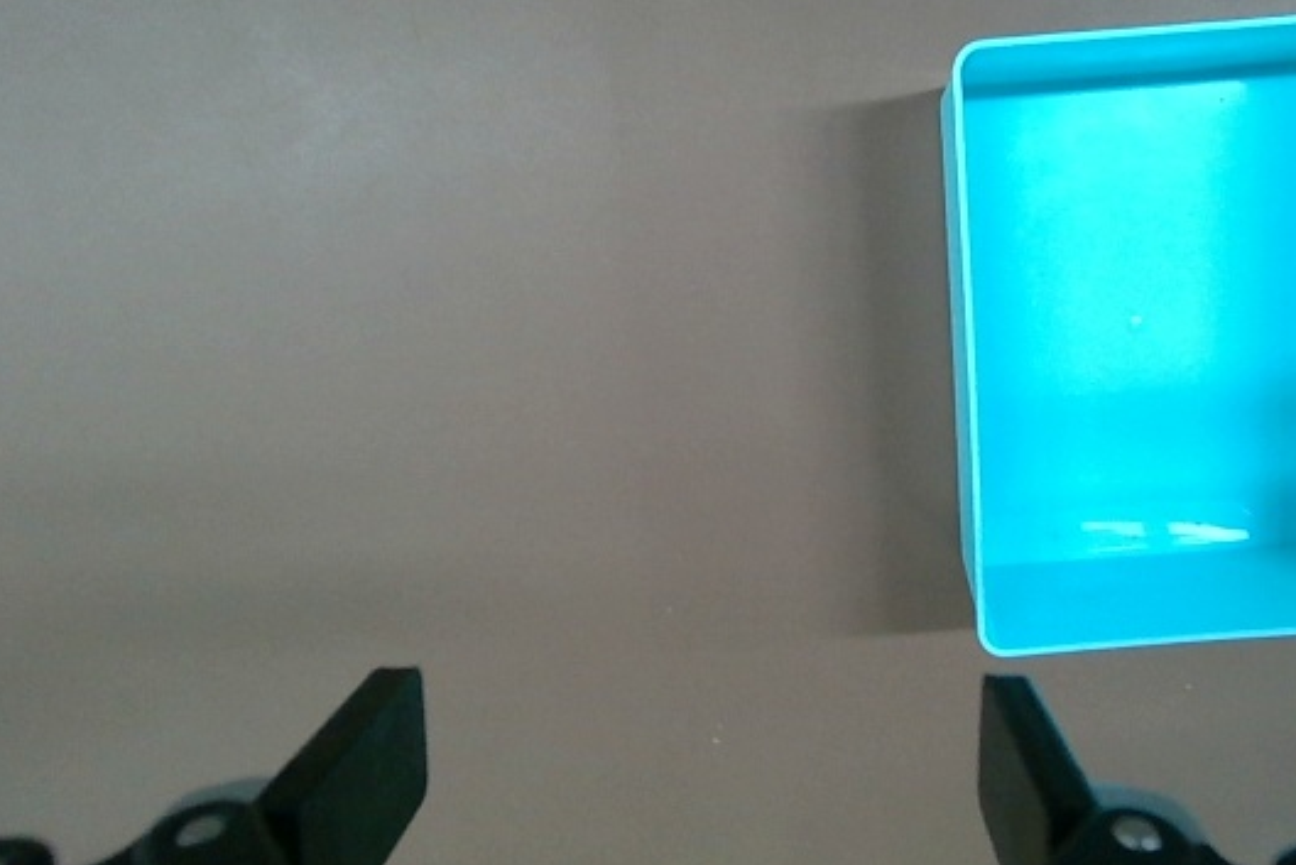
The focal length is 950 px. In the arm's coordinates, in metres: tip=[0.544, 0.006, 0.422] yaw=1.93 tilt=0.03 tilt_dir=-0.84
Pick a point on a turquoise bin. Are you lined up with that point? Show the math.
Turquoise bin: pixel (966, 371)
Where the gripper would land: (771, 358)
Gap right in the picture ≈ 0.104 m
Gap up in the picture ≈ 0.005 m
Picture right, in the arm's axes = (cos(yaw), sin(yaw)) = (cos(1.93), sin(1.93)) = (-0.352, 0.936)
Picture up, in the arm's axes = (-sin(yaw), cos(yaw)) = (-0.936, -0.352)
Move = gap right × picture right + gap up × picture up = 0.104 × (-0.352, 0.936) + 0.005 × (-0.936, -0.352) = (-0.041, 0.096) m
Target = tip + move = (0.544, 0.006) + (-0.041, 0.096) = (0.503, 0.102) m
Distance to move = √((-0.041)² + 0.096²) = 0.104 m
Lined up (within 0.02 m)? 0.104 ≥ 0.02, so no
